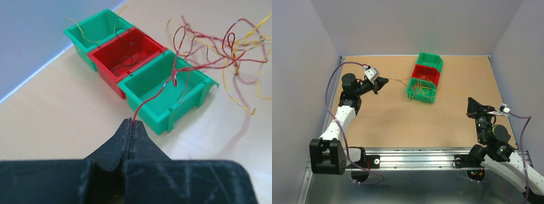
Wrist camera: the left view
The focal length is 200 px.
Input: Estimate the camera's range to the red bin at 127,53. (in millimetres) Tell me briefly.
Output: In this image, the depth of the red bin at 127,53 is roughly 519 mm.
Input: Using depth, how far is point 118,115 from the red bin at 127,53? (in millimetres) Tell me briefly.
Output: Point 118,115 and the red bin at 127,53 are 175 mm apart.
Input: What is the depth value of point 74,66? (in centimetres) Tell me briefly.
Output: Point 74,66 appears at a camera distance of 54.8 cm.
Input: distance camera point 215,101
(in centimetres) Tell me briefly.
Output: Along the camera's viewing axis, point 215,101 is 43.3 cm out.
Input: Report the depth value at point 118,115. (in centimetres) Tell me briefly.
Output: The distance between the lens and point 118,115 is 44.2 cm.
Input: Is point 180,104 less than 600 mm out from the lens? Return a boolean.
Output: true
